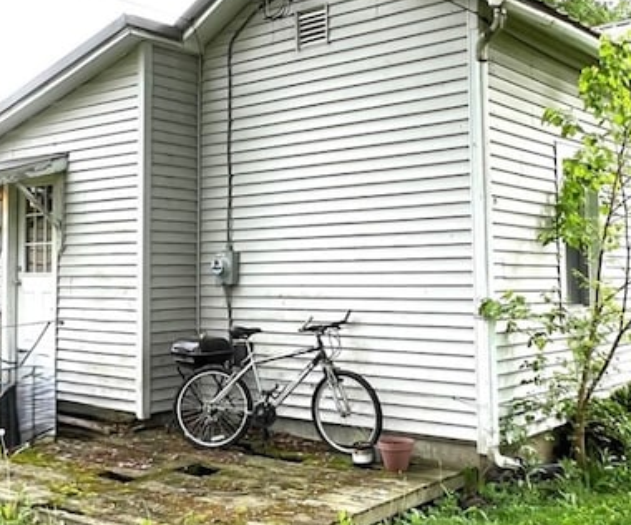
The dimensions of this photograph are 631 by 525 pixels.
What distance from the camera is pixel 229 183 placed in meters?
7.57

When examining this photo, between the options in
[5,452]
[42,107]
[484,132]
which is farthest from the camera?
[42,107]

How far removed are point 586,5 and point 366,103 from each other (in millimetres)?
10693

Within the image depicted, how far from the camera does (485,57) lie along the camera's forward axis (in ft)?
18.9

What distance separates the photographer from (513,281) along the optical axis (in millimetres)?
6113

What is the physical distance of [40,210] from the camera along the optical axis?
8.03 meters

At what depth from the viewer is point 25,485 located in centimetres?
570

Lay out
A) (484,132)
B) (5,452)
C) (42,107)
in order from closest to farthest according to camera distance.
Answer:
(484,132), (5,452), (42,107)

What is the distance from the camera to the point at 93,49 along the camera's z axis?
24.7 feet

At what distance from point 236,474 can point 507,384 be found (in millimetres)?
2190

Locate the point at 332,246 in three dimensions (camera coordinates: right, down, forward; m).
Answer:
(0.16, -0.14, 6.73)

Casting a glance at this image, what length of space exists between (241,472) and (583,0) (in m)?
13.1

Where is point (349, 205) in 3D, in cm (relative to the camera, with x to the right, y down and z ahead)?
(30, -50, 662)

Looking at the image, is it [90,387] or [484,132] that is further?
[90,387]

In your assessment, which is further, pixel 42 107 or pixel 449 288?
pixel 42 107

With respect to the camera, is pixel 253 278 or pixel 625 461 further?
pixel 253 278

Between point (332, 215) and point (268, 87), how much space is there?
1.52 metres

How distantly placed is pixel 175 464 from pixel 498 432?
8.45 feet

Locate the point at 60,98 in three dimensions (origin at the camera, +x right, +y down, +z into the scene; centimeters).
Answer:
(-276, -179, 843)

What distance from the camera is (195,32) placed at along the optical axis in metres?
7.62

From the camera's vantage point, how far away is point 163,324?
7.51 metres

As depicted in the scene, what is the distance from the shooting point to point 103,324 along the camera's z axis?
782 centimetres

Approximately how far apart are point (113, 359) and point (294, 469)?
261cm
